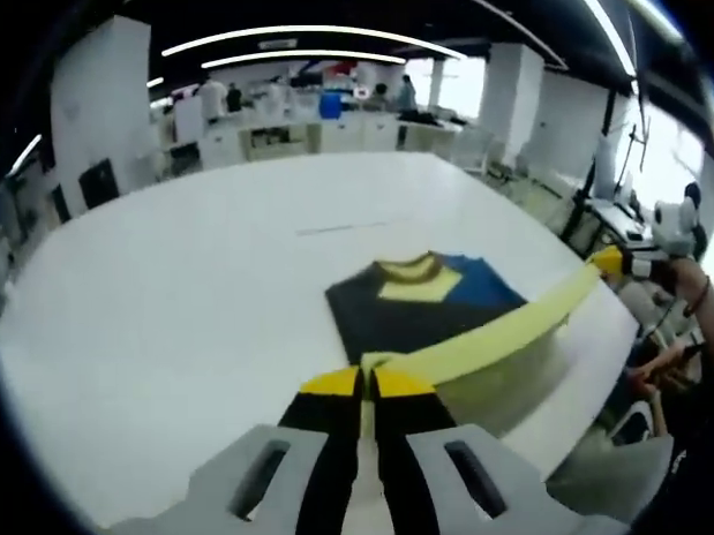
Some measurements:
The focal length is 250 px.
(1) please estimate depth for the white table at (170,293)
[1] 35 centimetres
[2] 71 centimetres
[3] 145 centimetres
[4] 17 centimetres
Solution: [1]
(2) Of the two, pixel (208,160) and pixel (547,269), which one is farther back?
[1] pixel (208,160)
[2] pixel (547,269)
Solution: [1]
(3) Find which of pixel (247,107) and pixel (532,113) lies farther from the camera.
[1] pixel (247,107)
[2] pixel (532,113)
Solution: [1]
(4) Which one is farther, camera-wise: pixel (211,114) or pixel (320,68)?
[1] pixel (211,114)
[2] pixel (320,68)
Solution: [2]
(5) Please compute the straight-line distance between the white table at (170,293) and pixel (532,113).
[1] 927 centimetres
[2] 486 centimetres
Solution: [2]
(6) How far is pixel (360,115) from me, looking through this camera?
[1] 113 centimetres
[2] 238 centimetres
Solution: [2]
